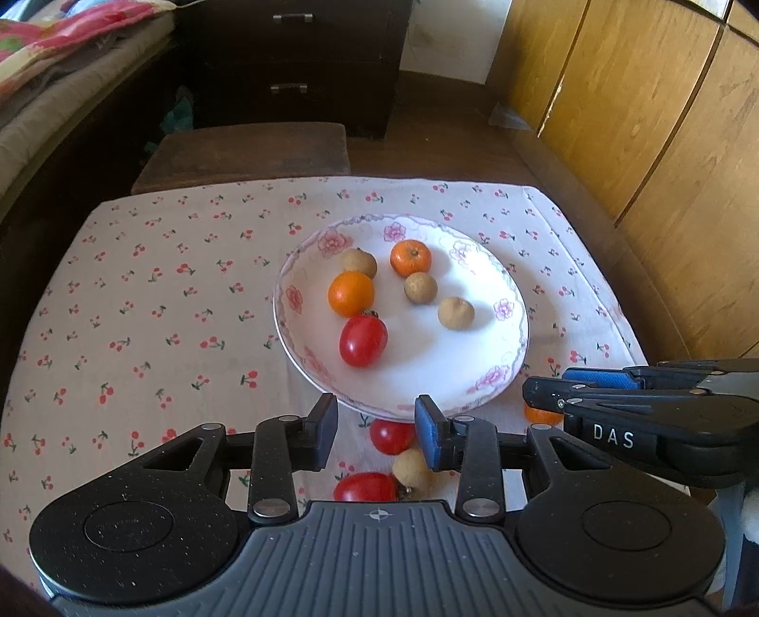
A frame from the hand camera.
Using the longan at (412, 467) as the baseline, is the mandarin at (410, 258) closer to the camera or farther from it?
farther
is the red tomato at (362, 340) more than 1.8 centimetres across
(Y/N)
Y.
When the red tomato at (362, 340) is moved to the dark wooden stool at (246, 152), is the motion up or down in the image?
up
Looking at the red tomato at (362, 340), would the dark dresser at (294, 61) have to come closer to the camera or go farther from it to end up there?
closer
